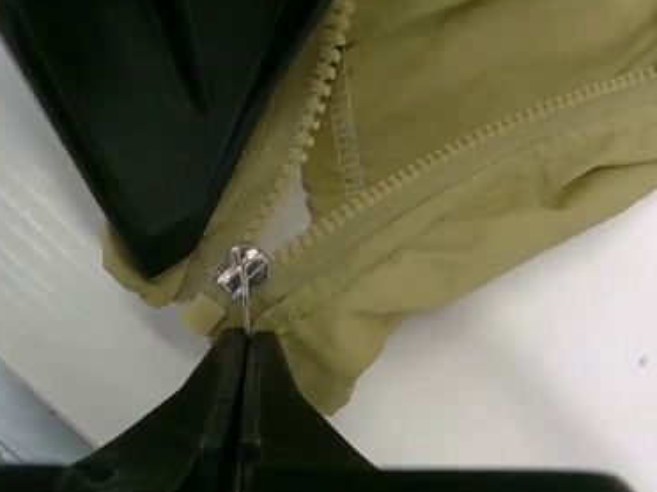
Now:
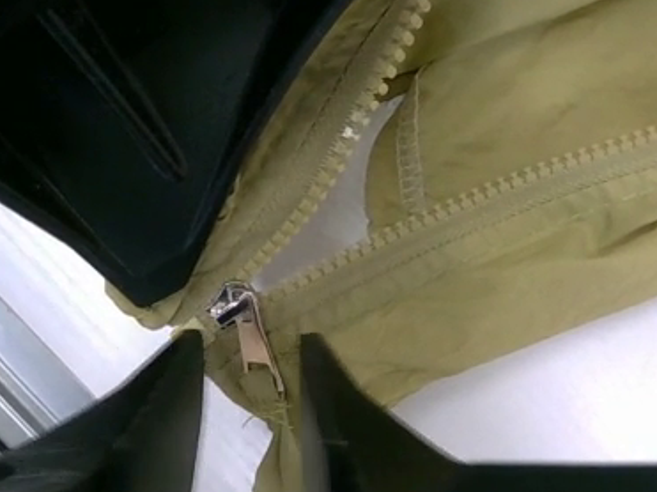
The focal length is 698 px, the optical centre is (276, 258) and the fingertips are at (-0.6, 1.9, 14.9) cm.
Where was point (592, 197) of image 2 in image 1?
[528, 157]
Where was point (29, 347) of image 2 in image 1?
out of view
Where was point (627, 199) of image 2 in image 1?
[555, 157]
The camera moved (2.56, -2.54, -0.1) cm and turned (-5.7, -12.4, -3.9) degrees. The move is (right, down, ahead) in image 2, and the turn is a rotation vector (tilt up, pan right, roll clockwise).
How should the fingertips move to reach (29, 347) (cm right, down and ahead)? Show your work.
In image 1: out of view, so can't triangulate
Depth ≈ 20.4 cm
Right of the camera = (x - centre x) * depth / focal length = (29 - 276) * 20.4 / 698 = -7.2 cm
Down from the camera = (y - centre y) * depth / focal length = (347 - 258) * 20.4 / 698 = 2.6 cm
Offset = (right, down, depth) - fingertips = (-7.2, 2.6, 20.4) - (-0.6, 1.9, 14.9) = (-6.6, 0.7, 5.5) cm
Between the fingers? no
